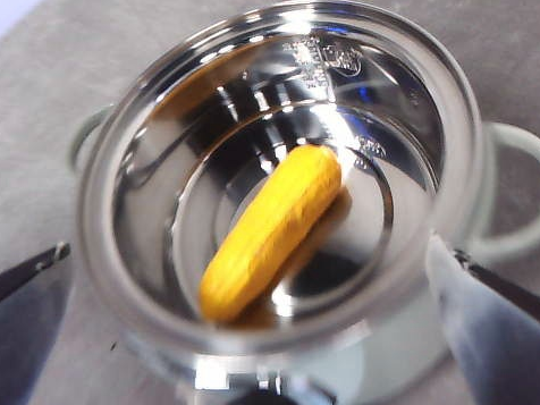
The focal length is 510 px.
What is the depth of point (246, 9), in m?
0.58
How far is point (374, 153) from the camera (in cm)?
36.9
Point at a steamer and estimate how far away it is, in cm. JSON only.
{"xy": [276, 178], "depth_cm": 33.9}
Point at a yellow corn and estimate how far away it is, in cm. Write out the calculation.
Location: (269, 228)
Endpoints: (241, 215), (293, 253)
Size in the image = √((293 - 241)² + (253 - 215)²) = 64 px
Actual size ≈ 4.3 cm
Depth = focal length · actual size / size in the image = 510 · 4.3 / 64 = 34.3 cm
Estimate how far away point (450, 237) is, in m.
0.23
